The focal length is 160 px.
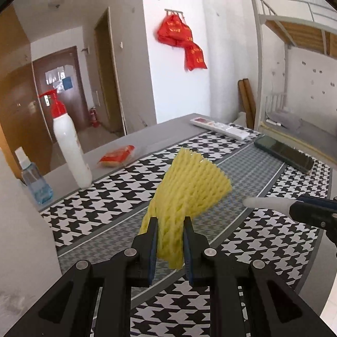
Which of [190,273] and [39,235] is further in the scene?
[39,235]

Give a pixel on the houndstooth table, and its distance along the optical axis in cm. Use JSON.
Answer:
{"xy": [122, 181], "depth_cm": 29.2}

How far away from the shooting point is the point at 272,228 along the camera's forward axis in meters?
0.174

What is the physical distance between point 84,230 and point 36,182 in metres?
0.154

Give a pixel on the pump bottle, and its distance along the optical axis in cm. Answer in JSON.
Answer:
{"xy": [69, 150], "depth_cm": 23.8}

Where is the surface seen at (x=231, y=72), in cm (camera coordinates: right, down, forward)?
(79.8, -124.9, 166.8)

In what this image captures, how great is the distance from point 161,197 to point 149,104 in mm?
1370

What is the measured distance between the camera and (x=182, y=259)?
0.330 feet

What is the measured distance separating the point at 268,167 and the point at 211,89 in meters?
1.604

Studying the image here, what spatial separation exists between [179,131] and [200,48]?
4.630 ft

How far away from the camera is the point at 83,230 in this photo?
0.663 feet

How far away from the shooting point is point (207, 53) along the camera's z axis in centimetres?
133.8

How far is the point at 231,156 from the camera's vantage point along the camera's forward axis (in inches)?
12.96

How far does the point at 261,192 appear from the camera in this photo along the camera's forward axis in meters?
0.231

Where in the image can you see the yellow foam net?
(189, 191)

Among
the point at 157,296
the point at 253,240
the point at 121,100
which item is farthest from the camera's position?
the point at 121,100

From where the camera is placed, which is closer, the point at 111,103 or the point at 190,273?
the point at 190,273

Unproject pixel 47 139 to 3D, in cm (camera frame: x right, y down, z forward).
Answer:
(-231.4, -60.9, 238.1)

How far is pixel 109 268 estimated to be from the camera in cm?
6.2

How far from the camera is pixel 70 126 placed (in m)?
0.230
